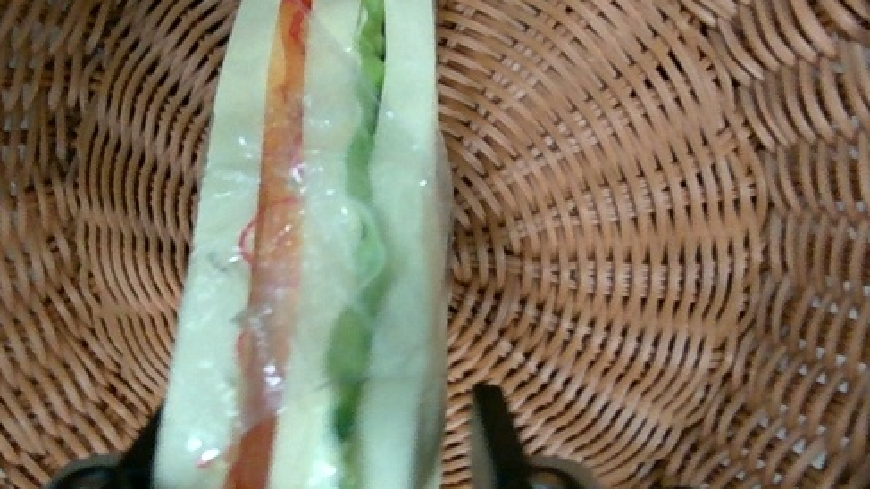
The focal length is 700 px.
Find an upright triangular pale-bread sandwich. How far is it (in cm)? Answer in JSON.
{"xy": [317, 343], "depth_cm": 12.5}
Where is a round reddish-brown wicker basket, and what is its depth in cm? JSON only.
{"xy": [674, 111], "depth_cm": 18.7}
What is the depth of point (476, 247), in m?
0.204
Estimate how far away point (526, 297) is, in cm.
20.7
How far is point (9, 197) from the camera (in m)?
0.218
